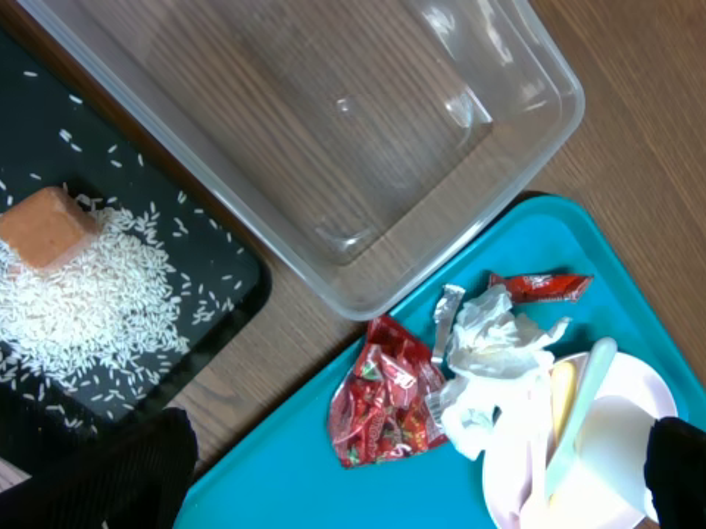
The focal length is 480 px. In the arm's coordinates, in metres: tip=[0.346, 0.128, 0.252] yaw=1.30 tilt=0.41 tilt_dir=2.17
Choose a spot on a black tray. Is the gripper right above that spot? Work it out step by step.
Black tray: pixel (13, 108)
Going straight down, the gripper lands at: (335, 284)
Error right in the picture ~ -0.177 m
Error up in the picture ~ 0.097 m
Picture right, in the arm's axes = (cos(yaw), sin(yaw)) = (cos(1.30), sin(1.30)) = (0.267, 0.964)
Picture up, in the arm's axes = (-sin(yaw), cos(yaw)) = (-0.964, 0.267)
Move = error right * picture right + error up * picture up = -0.177 * (0.267, 0.964) + 0.097 * (-0.964, 0.267) = (-0.141, -0.145) m
Target = tip + move = (0.346, 0.128) + (-0.141, -0.145) = (0.205, -0.017) m
Length of the move = sqrt((-0.141)**2 + (-0.145)**2) = 0.202 m
Lined up (within 0.02 m)? 0.202 >= 0.02, so no
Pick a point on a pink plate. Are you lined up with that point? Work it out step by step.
Pink plate: pixel (594, 507)
Going straight down, the gripper lands at: (335, 284)
Error right in the picture ~ 0.232 m
Error up in the picture ~ -0.228 m
Picture right, in the arm's axes = (cos(yaw), sin(yaw)) = (cos(1.30), sin(1.30)) = (0.267, 0.964)
Picture up, in the arm's axes = (-sin(yaw), cos(yaw)) = (-0.964, 0.267)
Move = error right * picture right + error up * picture up = 0.232 * (0.267, 0.964) + (-0.228) * (-0.964, 0.267) = (0.282, 0.163) m
Target = tip + move = (0.346, 0.128) + (0.282, 0.163) = (0.628, 0.291) m
Length of the move = sqrt(0.282**2 + 0.163**2) = 0.326 m
Lined up (within 0.02 m)? 0.326 >= 0.02, so no
